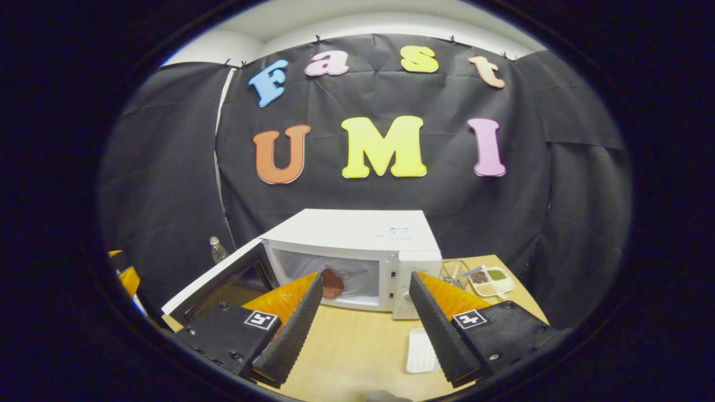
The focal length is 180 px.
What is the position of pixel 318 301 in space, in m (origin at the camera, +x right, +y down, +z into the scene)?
(-0.034, 0.087, 0.120)

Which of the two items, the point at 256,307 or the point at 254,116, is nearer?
the point at 256,307

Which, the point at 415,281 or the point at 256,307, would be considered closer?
the point at 256,307

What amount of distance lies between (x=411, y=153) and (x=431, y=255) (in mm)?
551

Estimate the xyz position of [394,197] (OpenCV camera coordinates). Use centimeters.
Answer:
(14.6, -3.8, 76.3)

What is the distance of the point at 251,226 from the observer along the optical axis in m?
0.896

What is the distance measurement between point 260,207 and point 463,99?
119.4 cm

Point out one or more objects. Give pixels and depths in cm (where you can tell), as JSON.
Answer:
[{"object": "microwave", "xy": [357, 229], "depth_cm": 45.4}, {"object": "door", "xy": [218, 282]}, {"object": "white dish", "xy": [422, 349]}, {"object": "food", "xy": [333, 283], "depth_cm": 50.1}]

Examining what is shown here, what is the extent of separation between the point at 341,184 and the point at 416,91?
0.618m

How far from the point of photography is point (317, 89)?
0.670 m

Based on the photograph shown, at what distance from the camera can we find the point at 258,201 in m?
0.838

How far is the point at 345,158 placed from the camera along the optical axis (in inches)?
29.99

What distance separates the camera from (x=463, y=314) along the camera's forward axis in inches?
2.55

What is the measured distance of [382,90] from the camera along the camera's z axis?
65.3cm

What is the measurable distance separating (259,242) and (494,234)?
951mm

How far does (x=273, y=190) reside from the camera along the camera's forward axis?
2.730 ft

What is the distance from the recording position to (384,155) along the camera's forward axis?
2.428 ft

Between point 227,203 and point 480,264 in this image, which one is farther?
point 227,203
